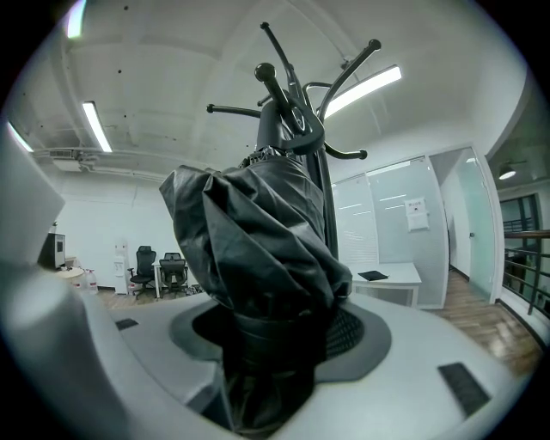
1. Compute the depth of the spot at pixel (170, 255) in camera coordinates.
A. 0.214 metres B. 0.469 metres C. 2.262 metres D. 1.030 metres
C
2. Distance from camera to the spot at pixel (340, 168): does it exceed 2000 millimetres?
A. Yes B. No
A
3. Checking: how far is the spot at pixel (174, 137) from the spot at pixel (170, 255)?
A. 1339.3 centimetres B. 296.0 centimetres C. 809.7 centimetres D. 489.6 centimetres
B
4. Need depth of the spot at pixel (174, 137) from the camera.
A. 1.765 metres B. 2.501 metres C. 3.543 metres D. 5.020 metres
B
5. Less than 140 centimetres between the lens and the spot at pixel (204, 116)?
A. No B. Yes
A
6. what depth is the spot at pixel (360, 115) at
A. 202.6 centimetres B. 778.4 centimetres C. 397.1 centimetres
A
